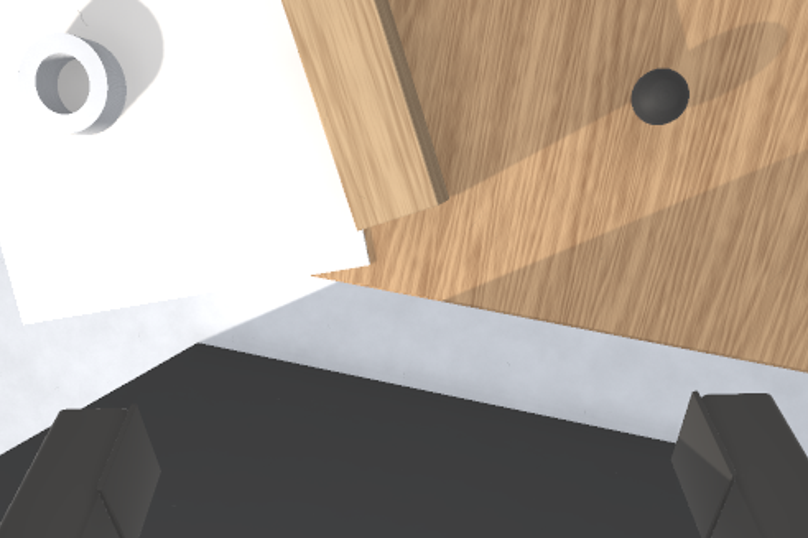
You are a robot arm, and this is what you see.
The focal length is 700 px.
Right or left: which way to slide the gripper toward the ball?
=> right
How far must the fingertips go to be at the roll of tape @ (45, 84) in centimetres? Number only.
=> 36.5
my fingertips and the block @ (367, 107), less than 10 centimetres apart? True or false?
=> false
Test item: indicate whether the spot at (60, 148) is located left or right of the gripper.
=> left
